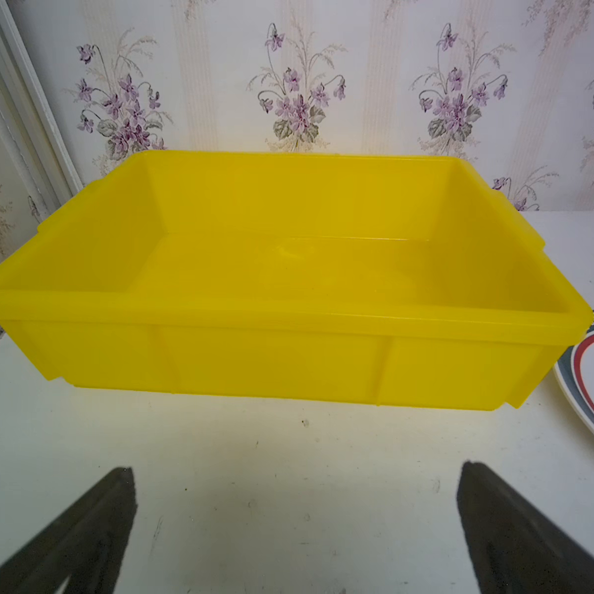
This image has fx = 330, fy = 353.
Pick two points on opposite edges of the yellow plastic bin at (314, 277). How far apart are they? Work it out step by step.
Real size ≈ 36.0 cm
Edges: (2, 263), (573, 288)
Size in the image = √((573 − 2)² + (288 − 263)²) = 572 px
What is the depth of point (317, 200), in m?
0.382
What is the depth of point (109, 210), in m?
0.313
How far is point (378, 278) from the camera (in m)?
0.353
